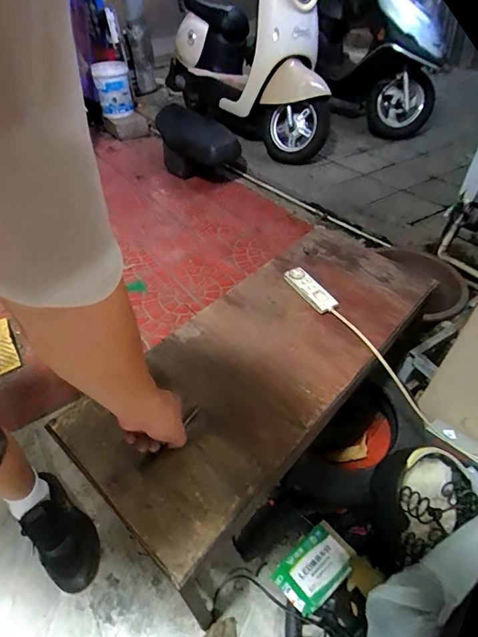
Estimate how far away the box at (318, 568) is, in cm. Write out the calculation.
Edge pixels: (342, 538), (286, 599)
Physical size ≈ 17.2 cm
Apparent size = √((342 − 286)² + (599 − 538)²) = 83 px
Focal length ≈ 380 px
Depth = focal length × physical size / apparent size = 380 × 17.2 / 83 = 78.7 cm
